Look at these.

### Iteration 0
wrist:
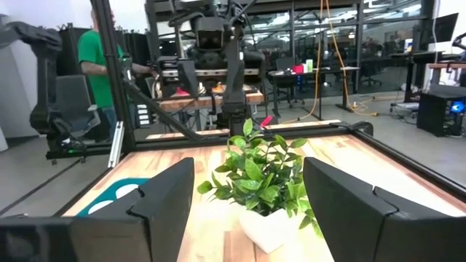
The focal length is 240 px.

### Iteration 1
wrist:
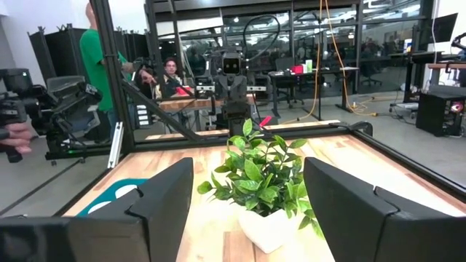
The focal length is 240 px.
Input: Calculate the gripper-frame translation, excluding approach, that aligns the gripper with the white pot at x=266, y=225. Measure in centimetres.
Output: Go 3.6 centimetres right and 17.6 centimetres down.
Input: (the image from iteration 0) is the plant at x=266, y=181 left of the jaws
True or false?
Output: False.
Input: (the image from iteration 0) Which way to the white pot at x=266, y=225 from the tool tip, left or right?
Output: From what I can see, right.
